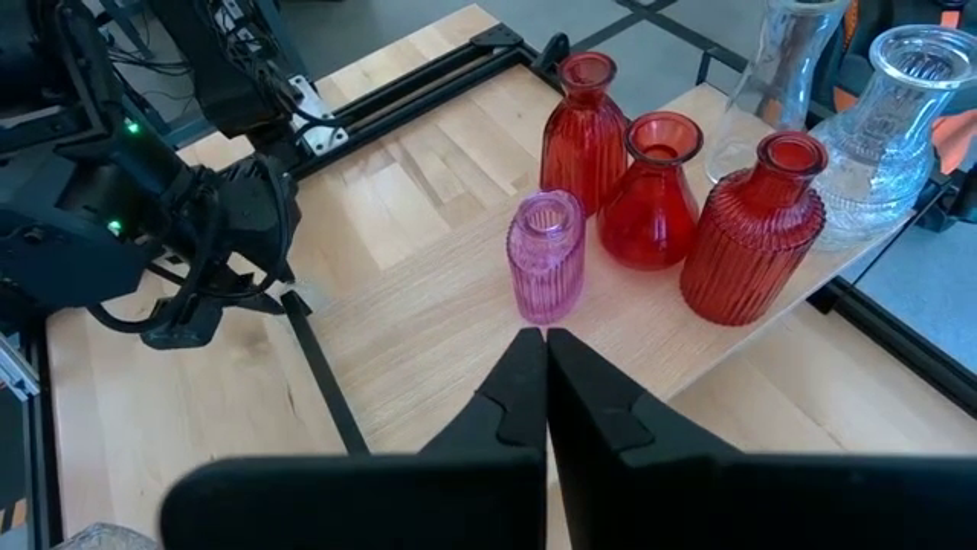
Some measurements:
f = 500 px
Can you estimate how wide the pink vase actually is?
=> 1.9in
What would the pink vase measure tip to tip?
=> 3.6in
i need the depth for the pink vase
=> 11.6in
